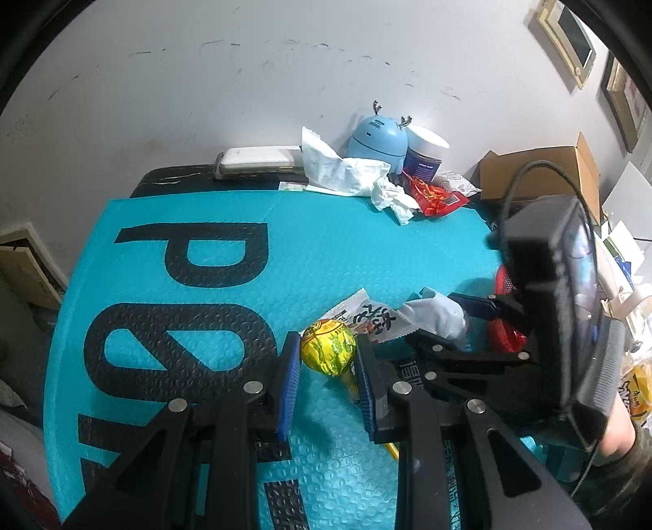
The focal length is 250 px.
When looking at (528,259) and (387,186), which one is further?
(387,186)

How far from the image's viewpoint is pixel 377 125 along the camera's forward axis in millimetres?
288

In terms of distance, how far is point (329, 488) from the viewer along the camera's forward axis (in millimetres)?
124

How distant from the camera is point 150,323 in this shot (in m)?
0.166

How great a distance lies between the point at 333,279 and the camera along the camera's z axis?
23.5 cm

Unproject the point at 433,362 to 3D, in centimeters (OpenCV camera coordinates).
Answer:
(7.3, 5.8, 14.9)

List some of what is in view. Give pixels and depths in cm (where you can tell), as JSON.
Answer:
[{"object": "cardboard box", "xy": [538, 171]}, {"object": "yellow lollipop", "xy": [328, 353], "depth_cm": 10.6}, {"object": "teal mat", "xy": [310, 253], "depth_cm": 24.7}]

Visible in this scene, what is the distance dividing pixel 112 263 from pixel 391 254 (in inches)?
11.84

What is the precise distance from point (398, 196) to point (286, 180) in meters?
0.150

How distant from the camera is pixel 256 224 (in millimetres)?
256

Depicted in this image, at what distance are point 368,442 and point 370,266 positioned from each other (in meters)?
0.168

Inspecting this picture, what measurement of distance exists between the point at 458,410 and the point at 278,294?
0.170m

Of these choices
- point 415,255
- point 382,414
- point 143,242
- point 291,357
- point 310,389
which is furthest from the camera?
point 415,255

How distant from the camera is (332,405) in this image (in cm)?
16.4

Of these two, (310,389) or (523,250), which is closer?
(523,250)

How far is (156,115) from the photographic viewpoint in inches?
9.79

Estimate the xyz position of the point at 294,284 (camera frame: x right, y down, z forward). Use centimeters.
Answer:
(-2.7, 0.8, 22.2)

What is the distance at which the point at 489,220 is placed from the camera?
0.388 metres
